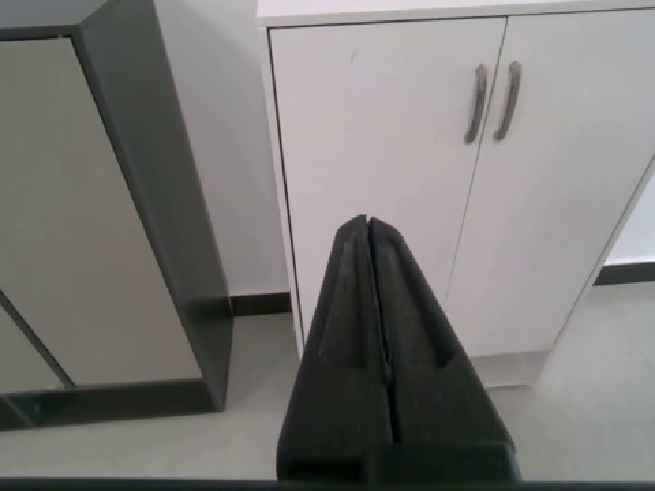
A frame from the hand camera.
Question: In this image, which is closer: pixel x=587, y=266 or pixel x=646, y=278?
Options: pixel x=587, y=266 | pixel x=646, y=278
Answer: pixel x=587, y=266

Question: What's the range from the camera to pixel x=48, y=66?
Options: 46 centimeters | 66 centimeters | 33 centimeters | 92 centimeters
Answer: 46 centimeters

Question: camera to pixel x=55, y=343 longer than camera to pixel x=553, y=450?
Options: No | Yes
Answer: No

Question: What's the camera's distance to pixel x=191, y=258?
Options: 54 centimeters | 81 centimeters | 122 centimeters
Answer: 81 centimeters

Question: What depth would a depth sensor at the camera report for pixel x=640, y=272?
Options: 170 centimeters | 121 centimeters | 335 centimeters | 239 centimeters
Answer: 121 centimeters

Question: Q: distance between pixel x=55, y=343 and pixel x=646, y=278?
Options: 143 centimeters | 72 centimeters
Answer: 143 centimeters

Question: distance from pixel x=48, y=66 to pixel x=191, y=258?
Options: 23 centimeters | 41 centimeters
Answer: 41 centimeters

